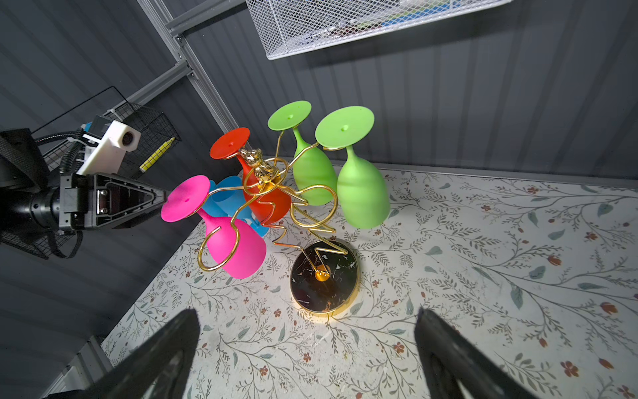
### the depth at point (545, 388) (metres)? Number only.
0.291

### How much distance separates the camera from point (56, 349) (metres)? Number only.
0.581

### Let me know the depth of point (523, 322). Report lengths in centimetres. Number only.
33.6

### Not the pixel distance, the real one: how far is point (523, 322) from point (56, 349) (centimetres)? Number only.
102.8

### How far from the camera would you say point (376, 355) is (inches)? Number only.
14.8

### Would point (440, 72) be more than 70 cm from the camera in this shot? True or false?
False

